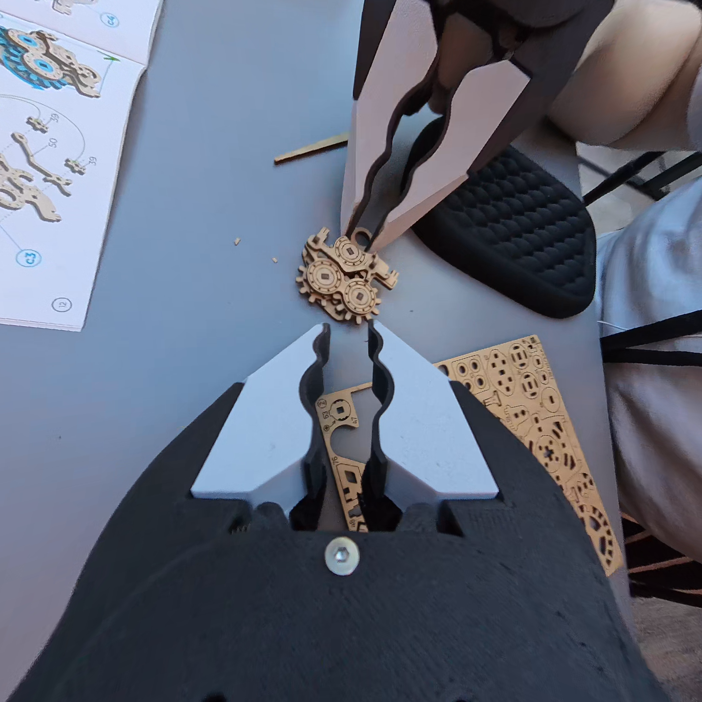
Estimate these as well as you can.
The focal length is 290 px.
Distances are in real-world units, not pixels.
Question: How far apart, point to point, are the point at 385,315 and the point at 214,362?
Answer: 10.0 cm

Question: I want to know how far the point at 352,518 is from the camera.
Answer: 14.6 cm

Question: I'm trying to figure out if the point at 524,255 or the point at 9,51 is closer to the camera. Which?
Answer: the point at 9,51

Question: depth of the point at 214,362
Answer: 14.2 cm

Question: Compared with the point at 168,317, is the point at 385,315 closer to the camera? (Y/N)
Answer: N

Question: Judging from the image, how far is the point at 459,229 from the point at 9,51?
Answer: 24.2 cm

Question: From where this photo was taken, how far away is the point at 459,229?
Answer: 19.5 cm

